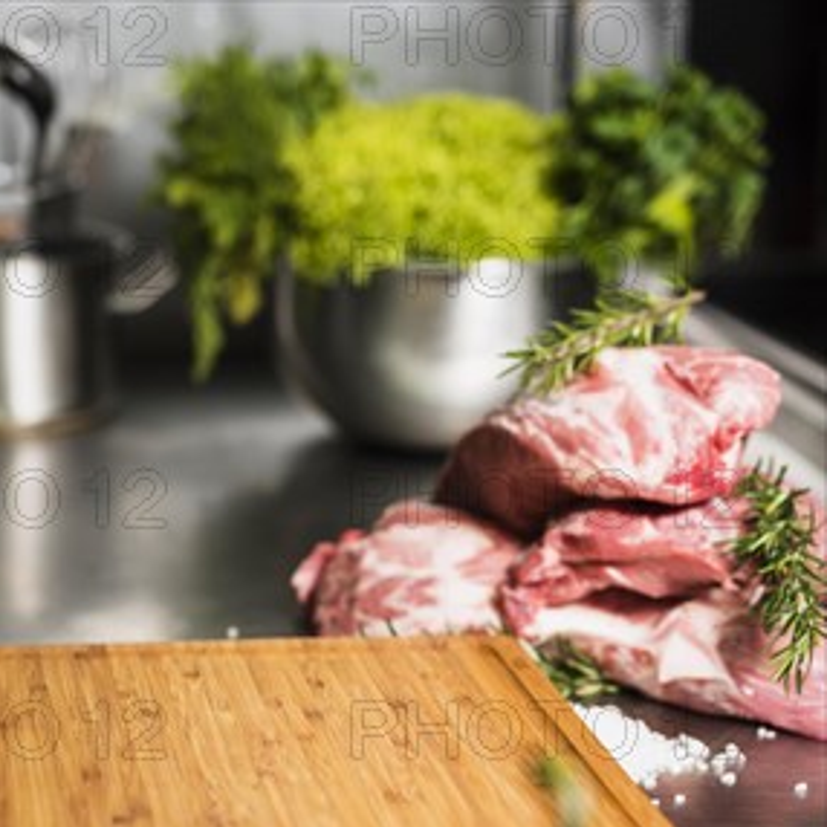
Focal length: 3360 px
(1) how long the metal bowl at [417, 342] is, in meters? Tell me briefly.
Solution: Around 0.20 metres long.
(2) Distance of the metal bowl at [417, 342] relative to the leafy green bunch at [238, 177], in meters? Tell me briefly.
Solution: I'd say 0.22 metres.
